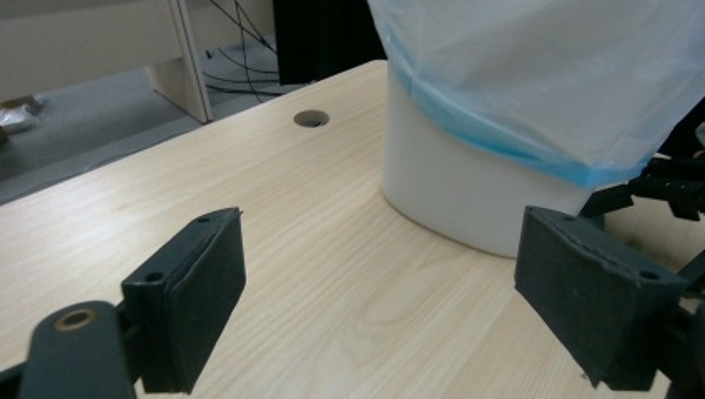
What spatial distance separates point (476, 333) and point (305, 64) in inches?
62.60

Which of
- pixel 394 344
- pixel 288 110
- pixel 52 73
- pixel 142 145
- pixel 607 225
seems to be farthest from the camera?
pixel 142 145

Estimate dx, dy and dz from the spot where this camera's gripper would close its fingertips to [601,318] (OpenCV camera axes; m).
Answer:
(0.036, 0.016, -0.046)

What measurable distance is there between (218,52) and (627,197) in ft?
8.213

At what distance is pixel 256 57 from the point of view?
7.429ft

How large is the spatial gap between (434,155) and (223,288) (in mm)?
233

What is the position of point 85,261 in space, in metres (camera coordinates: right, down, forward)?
(-0.219, 0.052, 0.295)

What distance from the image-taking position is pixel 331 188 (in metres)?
0.380

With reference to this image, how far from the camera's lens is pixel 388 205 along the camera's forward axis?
1.190ft

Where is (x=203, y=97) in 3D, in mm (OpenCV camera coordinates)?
(-687, -475, 1676)

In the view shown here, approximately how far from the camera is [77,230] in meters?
0.321

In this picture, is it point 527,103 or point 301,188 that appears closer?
point 527,103

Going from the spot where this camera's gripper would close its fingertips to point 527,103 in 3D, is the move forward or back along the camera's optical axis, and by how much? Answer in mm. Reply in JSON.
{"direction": "forward", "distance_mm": 108}

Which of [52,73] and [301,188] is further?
[52,73]

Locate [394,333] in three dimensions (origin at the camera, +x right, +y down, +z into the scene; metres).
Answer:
(0.031, 0.096, 0.257)

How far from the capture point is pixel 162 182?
379mm

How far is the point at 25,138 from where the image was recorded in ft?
5.237

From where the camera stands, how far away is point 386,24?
249mm

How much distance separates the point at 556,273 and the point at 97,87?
2521 millimetres

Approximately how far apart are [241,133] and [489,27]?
1.100 ft

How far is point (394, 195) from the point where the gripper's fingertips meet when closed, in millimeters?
238

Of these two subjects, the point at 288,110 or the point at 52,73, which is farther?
the point at 52,73

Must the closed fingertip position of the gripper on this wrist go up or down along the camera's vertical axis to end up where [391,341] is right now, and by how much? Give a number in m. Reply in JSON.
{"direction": "down", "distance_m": 0.094}

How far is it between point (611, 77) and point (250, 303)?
10.88 inches

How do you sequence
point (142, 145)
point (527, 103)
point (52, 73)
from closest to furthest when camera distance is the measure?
point (527, 103)
point (52, 73)
point (142, 145)

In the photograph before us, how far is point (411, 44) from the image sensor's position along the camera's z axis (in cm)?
24.0

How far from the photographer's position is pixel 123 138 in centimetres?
162.3
